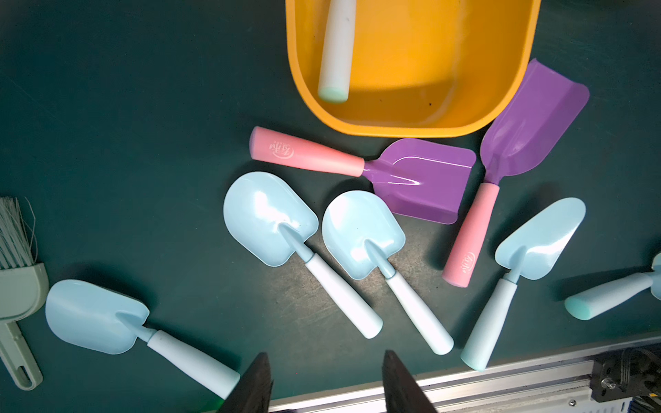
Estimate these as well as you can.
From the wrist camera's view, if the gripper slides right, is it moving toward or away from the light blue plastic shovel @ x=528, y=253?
toward

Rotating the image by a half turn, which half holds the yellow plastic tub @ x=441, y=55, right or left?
left

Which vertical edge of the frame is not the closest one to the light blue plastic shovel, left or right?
left

